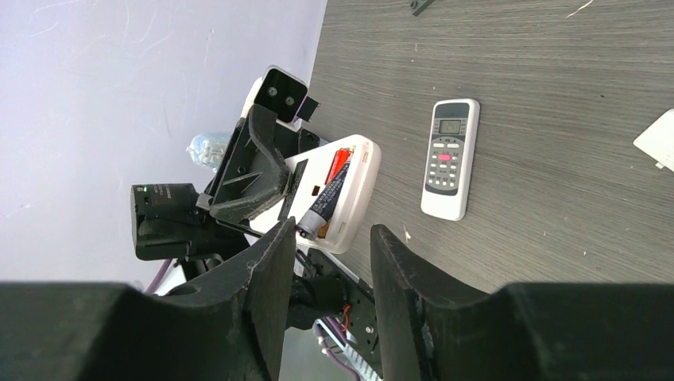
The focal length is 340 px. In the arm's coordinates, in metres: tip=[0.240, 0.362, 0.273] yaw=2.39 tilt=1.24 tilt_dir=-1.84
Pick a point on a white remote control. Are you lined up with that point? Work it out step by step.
White remote control: pixel (455, 111)
Where the gripper would land if it went straight down: (331, 230)
Error right in the picture ≈ -0.095 m (measured in the arm's xy plane; from this camera angle, the point appears right of the landing spot)
Error up in the picture ≈ 0.132 m
Picture right, in the arm's axes = (cos(yaw), sin(yaw)) = (cos(2.39), sin(2.39)) = (-0.731, 0.683)
Picture up, in the arm's axes = (-sin(yaw), cos(yaw)) = (-0.683, -0.731)
Move = error right * picture right + error up * picture up = -0.095 * (-0.731, 0.683) + 0.132 * (-0.683, -0.731) = (-0.021, -0.161) m
Goal = tip + move = (0.240, 0.362) + (-0.021, -0.161) = (0.219, 0.201) m
Length of the move = sqrt((-0.021)^2 + (-0.161)^2) = 0.162 m
Lined up (within 0.02 m)? 0.162 >= 0.02, so no
